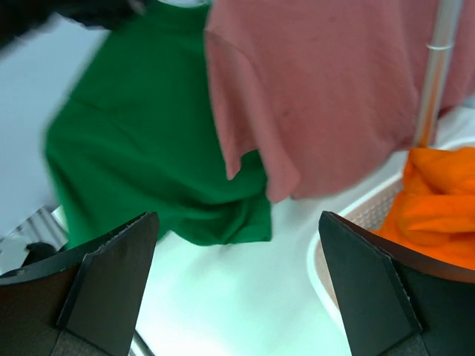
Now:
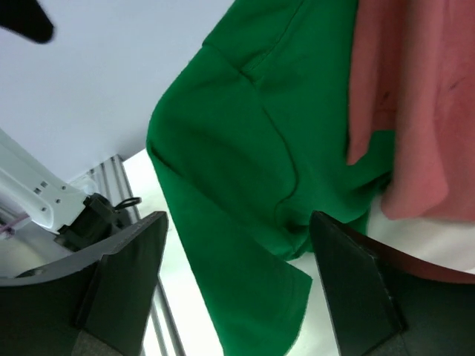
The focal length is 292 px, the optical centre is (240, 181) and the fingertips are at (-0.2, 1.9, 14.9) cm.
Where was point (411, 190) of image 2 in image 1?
[279, 180]
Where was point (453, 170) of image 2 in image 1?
[303, 162]
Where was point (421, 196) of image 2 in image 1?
[287, 182]
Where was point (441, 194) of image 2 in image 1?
[297, 180]
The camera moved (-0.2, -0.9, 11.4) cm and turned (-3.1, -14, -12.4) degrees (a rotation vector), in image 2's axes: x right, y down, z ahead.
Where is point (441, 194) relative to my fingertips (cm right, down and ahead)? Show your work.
Match in image 1: (297, 180)
Lens distortion: small
Without the rotation = (297, 180) rotated by (3.1, 14, 12.4) degrees = (376, 185)
Parallax in x = 376 - 441 = -65 px
Pixels from centre = 376 - 240 = 136 px
Depth = (focal length · move right - pixels from centre · move ahead) / parallax = (292 · (-0.2) - 136 · 11.4) / (-65) = (-58.4 - 1550.4) / (-65) = -1608.8 / (-65) = 24.8 cm
Right of the camera ≈ 17.4 cm
Down from the camera ≈ 1.2 cm
From the fingertips = (right, down, depth) - fingertips = (17.4, 1.2, 24.8) - (-0.2, 1.9, 14.9) = (17.6, -0.7, 9.9) cm
Between the fingers? no
